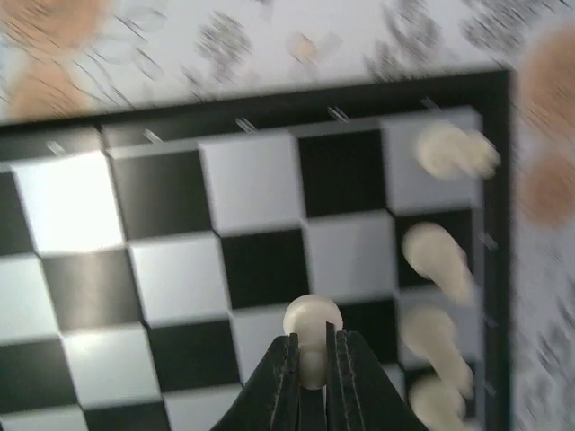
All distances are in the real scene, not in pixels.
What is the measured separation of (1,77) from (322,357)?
0.492 ft

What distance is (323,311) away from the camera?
0.338 ft

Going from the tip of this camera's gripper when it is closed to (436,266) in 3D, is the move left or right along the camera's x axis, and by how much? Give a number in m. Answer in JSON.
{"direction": "right", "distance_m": 0.041}

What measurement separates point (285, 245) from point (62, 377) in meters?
0.102

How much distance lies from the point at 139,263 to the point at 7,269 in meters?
0.048

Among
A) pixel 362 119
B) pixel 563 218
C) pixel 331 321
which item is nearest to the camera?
pixel 331 321

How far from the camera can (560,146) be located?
148 mm

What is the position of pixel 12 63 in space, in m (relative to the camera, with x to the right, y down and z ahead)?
(-0.099, -0.055, 0.145)

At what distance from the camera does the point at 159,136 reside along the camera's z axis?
0.440ft

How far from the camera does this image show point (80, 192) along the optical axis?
139 millimetres

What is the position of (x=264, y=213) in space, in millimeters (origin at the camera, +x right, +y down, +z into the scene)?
(-8, -1, 139)

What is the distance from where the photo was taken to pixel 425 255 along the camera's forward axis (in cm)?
13.0

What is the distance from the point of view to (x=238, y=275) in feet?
0.471

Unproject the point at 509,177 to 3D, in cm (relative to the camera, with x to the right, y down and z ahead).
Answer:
(8.1, -1.4, 13.4)

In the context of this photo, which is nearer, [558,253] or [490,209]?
[490,209]

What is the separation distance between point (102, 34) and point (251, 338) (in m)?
0.124

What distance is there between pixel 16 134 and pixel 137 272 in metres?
0.062

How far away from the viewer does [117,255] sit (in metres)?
0.143

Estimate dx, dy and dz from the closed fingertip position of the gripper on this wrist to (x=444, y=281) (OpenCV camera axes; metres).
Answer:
(0.041, -0.014, 0.022)

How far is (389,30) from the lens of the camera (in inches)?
5.51

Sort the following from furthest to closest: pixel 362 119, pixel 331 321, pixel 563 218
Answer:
pixel 563 218
pixel 362 119
pixel 331 321

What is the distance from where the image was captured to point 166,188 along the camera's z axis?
13.8 centimetres

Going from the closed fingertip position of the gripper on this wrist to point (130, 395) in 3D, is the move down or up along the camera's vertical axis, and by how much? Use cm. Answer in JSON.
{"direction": "down", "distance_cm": 3.6}

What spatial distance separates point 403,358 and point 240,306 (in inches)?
2.67

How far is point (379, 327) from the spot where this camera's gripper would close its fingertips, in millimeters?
60

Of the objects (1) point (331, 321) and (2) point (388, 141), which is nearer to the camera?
(1) point (331, 321)

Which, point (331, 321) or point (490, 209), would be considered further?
point (490, 209)
